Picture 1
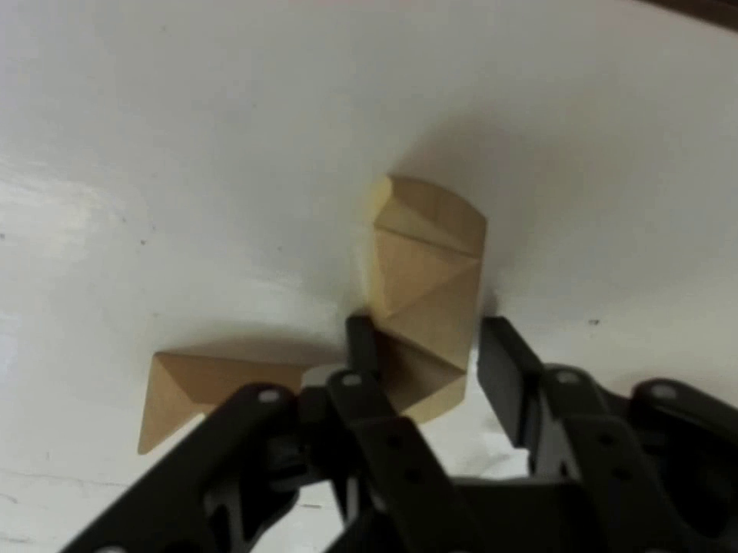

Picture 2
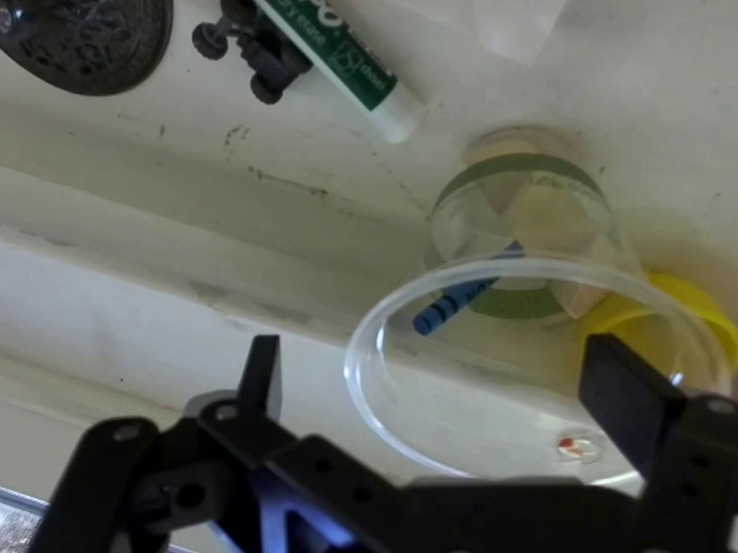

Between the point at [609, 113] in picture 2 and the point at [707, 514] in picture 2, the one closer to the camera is the point at [707, 514] in picture 2.
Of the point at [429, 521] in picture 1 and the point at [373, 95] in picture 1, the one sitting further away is the point at [373, 95] in picture 1.
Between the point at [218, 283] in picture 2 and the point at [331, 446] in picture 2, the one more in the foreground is the point at [331, 446] in picture 2.
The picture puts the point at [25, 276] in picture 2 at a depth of twenty-two centimetres.
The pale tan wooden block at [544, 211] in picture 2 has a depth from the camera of nineteen centimetres.
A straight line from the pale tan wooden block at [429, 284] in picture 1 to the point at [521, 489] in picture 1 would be six centimetres long.
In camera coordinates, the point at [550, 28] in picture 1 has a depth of thirteen centimetres.
